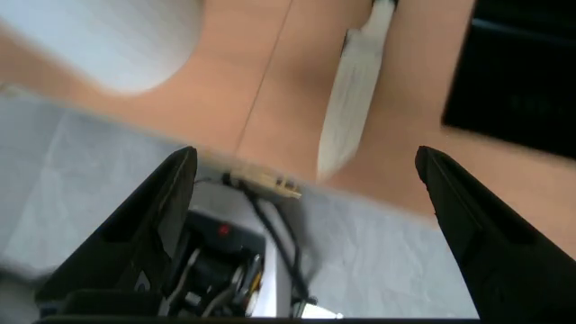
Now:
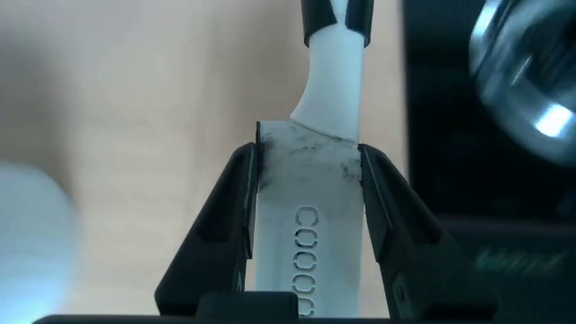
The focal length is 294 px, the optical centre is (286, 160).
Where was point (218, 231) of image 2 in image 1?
on the gripper
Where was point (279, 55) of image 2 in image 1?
out of view
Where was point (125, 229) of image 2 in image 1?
[228, 18]
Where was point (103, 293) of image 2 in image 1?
[205, 59]
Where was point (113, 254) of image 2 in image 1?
[217, 34]
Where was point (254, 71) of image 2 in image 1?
out of view
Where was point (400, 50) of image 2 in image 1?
out of view
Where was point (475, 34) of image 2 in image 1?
out of view
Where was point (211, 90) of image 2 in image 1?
out of view
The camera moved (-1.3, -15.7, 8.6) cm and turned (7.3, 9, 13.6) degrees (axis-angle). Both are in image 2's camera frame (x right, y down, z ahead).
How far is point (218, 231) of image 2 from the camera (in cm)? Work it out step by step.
In image 1: it moves with the camera, so can't triangulate
Depth ≈ 8.7 cm
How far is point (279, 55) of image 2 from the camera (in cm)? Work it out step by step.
In image 1: out of view, so can't triangulate
Depth ≈ 29.1 cm
